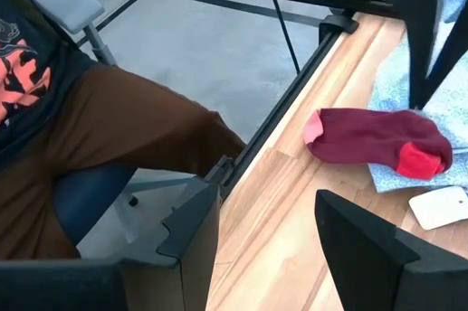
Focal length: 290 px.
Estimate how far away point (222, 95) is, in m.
1.471
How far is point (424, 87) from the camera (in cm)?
20.1
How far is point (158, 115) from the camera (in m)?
0.677
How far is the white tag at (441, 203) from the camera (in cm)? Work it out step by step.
Actual size ~ 3.5 cm
Opposite edges: (437, 189), (447, 223)
Size in pixels = sqrt((447 - 437)**2 + (223 - 189)**2) = 35 px
Depth = focal length * actual size / size in pixels = 290 * 3.5 / 35 = 29.0 cm
